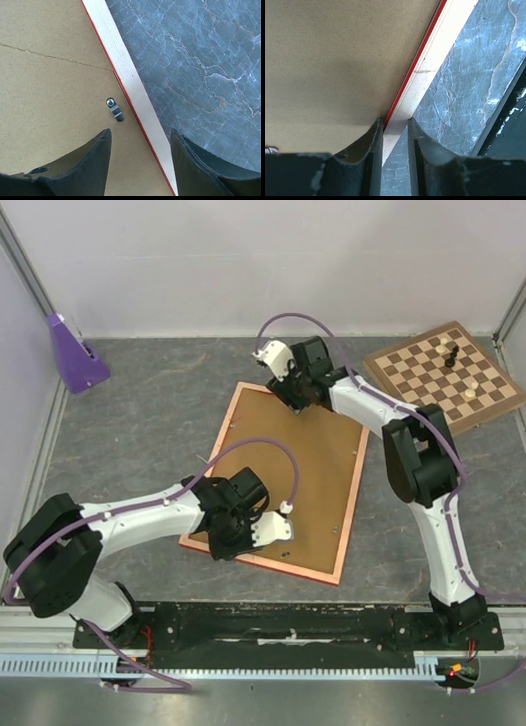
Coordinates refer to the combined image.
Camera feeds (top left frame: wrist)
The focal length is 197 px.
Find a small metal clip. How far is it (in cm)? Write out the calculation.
Position in the image: (115, 110)
Endpoints: (108, 98), (122, 121)
Span in the image = sqrt((122 - 108)^2 + (121 - 98)^2) = 27 px
Actual span: about 2.3 cm
Distance from the camera = focal length * actual span / span in the image = 197 * 2.3 / 27 = 16.8 cm
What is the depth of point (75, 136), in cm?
16.4
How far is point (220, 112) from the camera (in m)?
0.21
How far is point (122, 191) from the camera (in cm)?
18.2
